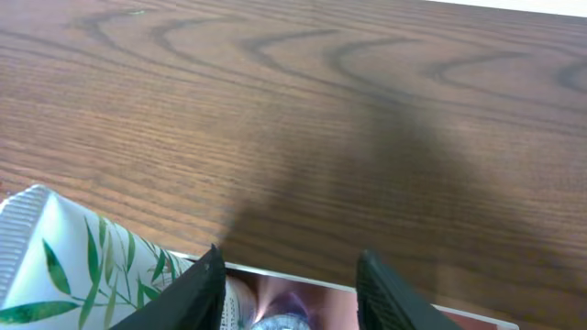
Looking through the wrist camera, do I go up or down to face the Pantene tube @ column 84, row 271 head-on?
up
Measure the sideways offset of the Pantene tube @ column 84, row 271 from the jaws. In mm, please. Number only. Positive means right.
-44
